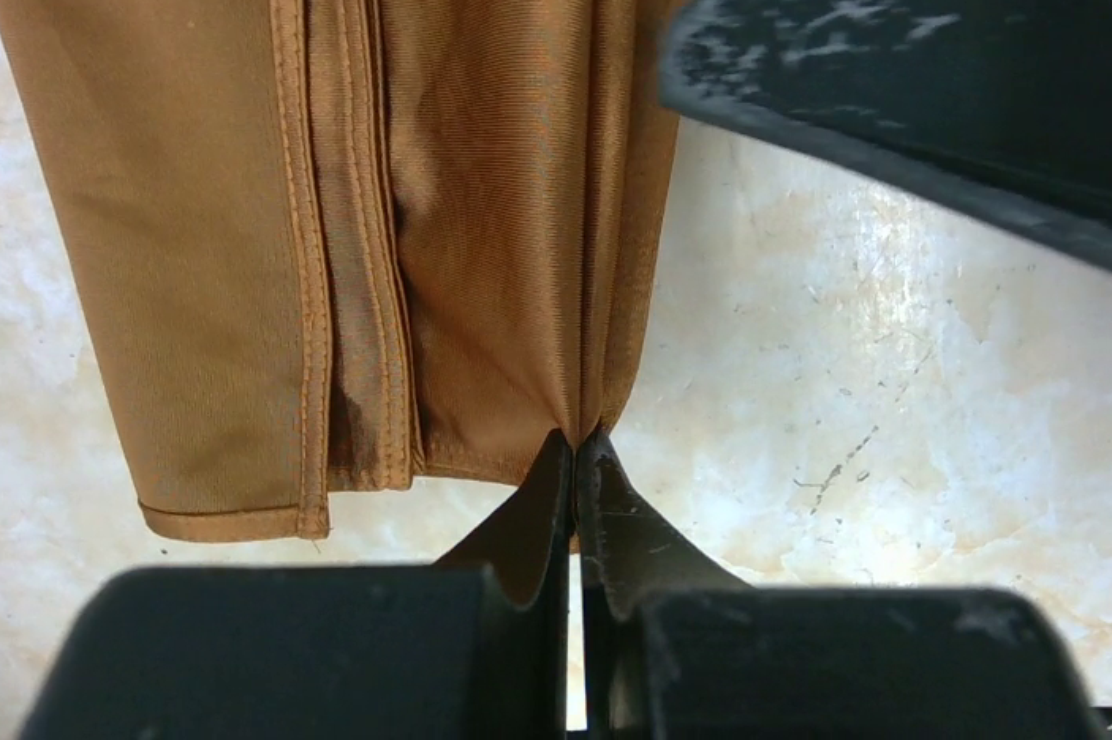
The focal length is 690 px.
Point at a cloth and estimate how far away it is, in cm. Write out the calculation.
Position in the image: (356, 158)
Opposite edges: (71, 260), (654, 260)
Size in pixels = 654 - 71 = 583 px
True size ≈ 14.4 cm
Distance from the camera = focal length * true size / size in pixels = 690 * 14.4 / 583 = 17.0 cm
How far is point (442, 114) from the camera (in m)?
0.158
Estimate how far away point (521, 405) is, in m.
0.171
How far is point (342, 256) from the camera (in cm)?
17.2
